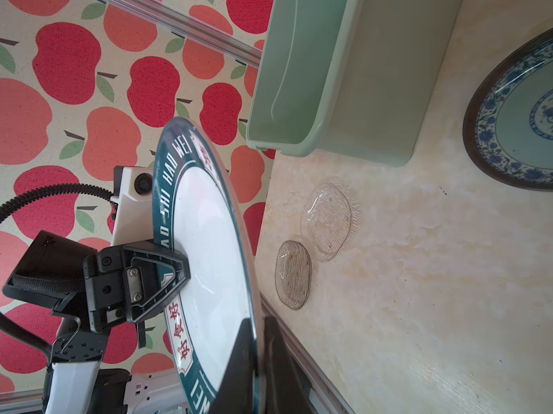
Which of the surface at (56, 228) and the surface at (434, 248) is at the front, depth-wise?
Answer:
That's the surface at (434, 248).
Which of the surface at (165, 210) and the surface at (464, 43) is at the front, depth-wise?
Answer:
That's the surface at (165, 210).
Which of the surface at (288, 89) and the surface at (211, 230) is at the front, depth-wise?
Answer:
That's the surface at (211, 230).
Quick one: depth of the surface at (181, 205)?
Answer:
I'd say 173 millimeters.
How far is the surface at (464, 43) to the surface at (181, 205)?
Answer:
409 millimeters or so.
